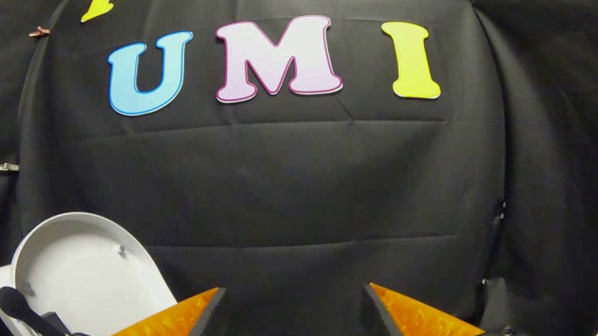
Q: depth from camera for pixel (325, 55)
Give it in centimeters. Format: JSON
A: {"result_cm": 71.3}
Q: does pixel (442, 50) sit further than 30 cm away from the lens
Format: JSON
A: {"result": true}
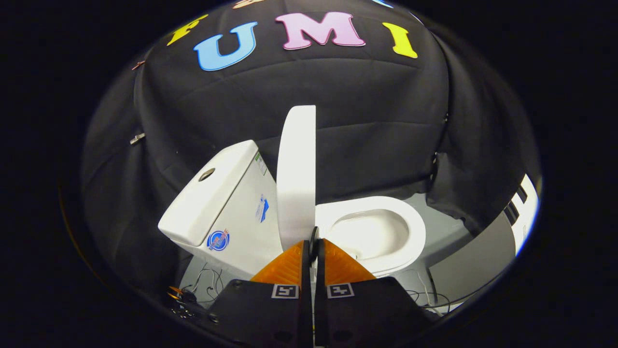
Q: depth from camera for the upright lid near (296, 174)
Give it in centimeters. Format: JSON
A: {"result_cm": 13.0}
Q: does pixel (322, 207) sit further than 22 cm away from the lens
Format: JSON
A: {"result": true}
